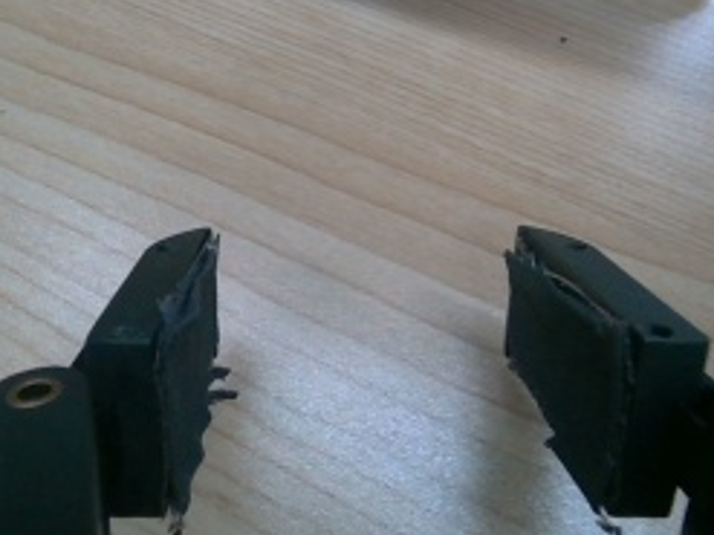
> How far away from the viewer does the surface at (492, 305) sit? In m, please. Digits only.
0.122
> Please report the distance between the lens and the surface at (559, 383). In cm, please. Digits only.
8.4
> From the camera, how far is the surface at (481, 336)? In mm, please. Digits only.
118
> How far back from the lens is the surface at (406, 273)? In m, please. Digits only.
0.125
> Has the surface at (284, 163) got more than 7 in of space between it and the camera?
no
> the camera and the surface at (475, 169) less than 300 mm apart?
yes
